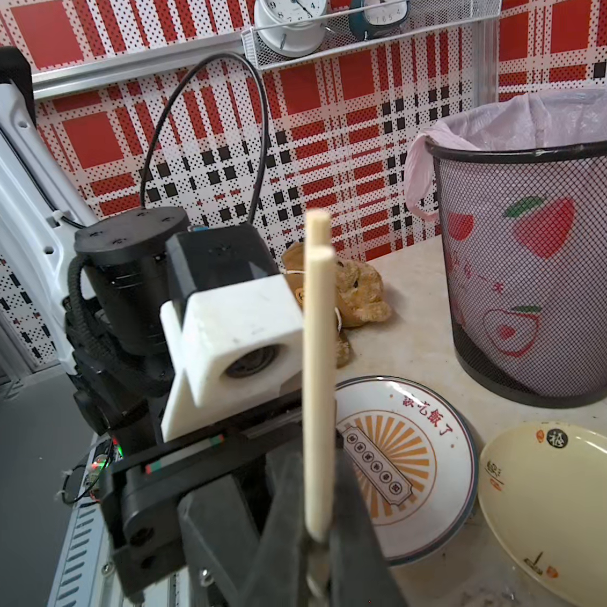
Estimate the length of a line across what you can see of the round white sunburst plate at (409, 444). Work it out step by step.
Actual span ≈ 18.2 cm
Opposite edges: (383, 376), (445, 542)
Span in pixels = √((445 - 383)² + (542 - 376)²) = 177 px
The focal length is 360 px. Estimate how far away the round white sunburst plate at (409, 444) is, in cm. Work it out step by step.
Depth = focal length · actual span / span in pixels = 360 · 18.2 / 177 = 37.0 cm
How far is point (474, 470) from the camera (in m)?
0.334
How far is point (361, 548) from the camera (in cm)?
6.7
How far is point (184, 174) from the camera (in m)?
0.646
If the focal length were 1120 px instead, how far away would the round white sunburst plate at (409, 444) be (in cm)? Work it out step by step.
Depth = focal length · actual span / span in pixels = 1120 · 18.2 / 177 = 115.2 cm
